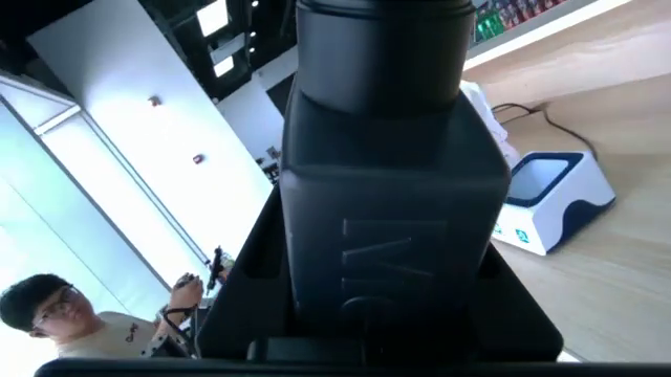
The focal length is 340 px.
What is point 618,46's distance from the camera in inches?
21.48

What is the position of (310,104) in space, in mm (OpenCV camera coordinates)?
(-4, -16, 66)

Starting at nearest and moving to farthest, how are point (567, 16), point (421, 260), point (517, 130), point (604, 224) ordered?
point (421, 260), point (604, 224), point (567, 16), point (517, 130)

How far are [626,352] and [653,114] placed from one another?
37.2cm

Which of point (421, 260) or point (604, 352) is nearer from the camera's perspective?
point (421, 260)

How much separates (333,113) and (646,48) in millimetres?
690

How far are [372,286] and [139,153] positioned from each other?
14.350ft

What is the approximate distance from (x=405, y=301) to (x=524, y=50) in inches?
31.27

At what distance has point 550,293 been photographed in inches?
12.73

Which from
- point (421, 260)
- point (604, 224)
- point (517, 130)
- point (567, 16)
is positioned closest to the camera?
point (421, 260)

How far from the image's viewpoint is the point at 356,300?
6.9 cm

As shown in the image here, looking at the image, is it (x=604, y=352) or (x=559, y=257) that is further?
(x=559, y=257)

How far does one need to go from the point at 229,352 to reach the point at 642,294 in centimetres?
34.2

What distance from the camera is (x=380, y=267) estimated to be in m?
0.063

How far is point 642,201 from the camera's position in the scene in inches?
13.54

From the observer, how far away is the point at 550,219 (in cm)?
34.8

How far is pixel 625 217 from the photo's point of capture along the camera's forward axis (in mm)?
340

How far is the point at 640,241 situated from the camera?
308 mm

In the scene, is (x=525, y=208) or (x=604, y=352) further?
(x=525, y=208)

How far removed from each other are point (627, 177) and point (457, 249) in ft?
1.494

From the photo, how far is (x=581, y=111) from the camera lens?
585 mm

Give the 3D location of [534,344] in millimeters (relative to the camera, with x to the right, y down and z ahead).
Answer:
(39, 30, 65)

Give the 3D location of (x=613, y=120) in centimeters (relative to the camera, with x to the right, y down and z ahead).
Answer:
(41.9, -9.7, 50.1)
